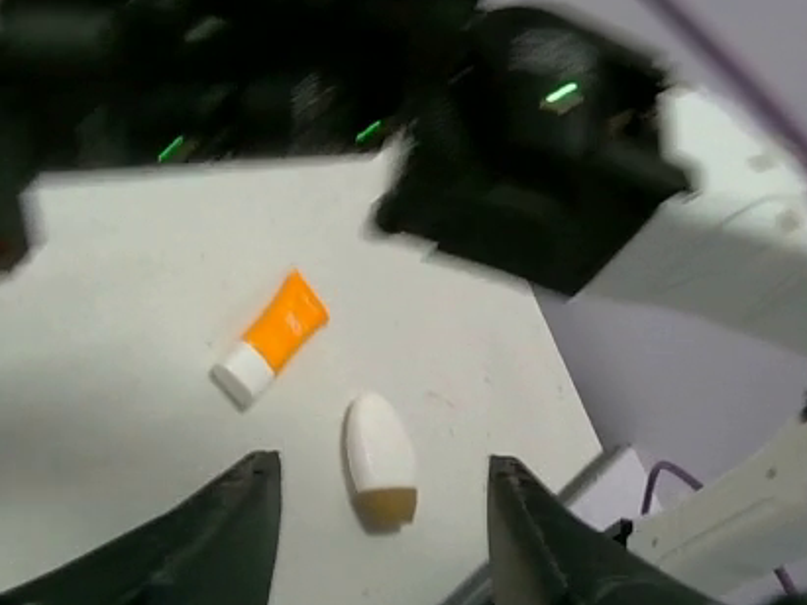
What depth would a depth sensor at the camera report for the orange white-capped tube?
Roughly 53.9 centimetres
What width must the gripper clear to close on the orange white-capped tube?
Roughly 3.4 centimetres
